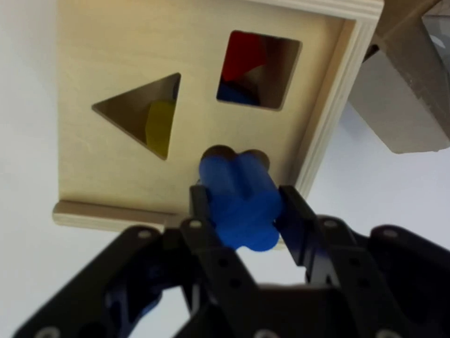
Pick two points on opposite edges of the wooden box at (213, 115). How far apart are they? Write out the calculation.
Actual size ≈ 13.8 cm
Endpoints: (58, 115), (339, 115)
Size in the image = 339 − 58 = 281 px
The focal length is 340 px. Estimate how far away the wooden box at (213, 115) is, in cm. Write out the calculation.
Distance from the camera = focal length × actual size / size in the image = 340 × 13.8 / 281 = 16.7 cm
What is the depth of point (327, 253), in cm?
10.1
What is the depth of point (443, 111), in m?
0.262
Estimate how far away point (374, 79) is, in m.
0.256
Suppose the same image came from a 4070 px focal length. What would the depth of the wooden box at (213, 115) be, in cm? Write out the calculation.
Distance from the camera = focal length × actual size / size in the image = 4070 × 13.8 / 281 = 199.9 cm
